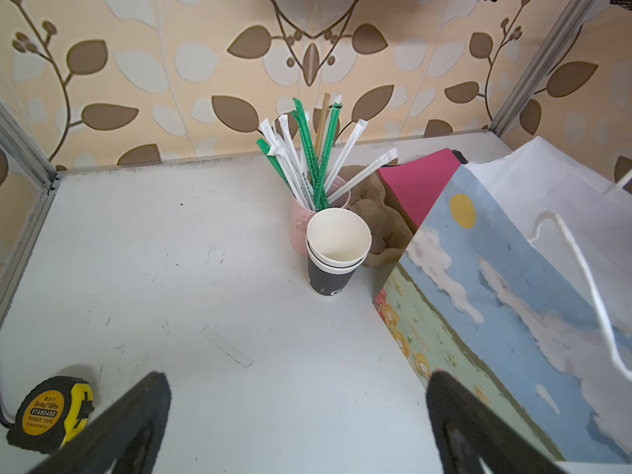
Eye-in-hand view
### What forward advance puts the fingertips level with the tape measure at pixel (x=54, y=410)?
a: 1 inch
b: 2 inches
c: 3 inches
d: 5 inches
d

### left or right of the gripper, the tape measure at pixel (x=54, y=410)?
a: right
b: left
b

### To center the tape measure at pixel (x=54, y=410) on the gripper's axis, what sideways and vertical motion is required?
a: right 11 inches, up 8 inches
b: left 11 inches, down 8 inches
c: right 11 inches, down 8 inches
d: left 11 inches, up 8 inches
b

